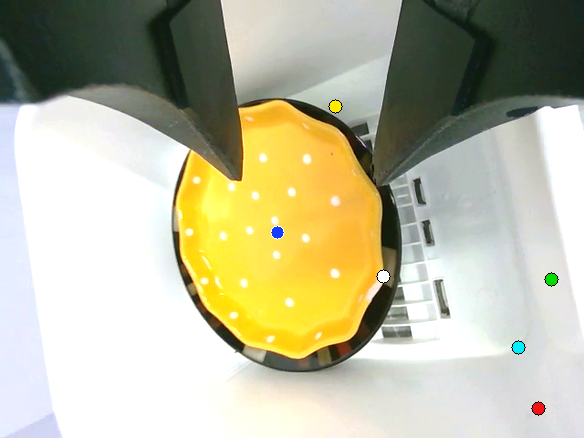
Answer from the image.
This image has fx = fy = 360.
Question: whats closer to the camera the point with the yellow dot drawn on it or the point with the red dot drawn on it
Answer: The point with the red dot drawn on it

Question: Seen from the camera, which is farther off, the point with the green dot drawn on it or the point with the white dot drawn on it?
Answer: The point with the white dot drawn on it

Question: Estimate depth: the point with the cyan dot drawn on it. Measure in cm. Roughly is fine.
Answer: 23 cm

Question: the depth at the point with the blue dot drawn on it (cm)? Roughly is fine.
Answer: 28 cm

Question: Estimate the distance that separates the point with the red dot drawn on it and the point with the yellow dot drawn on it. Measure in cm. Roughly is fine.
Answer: 24 cm

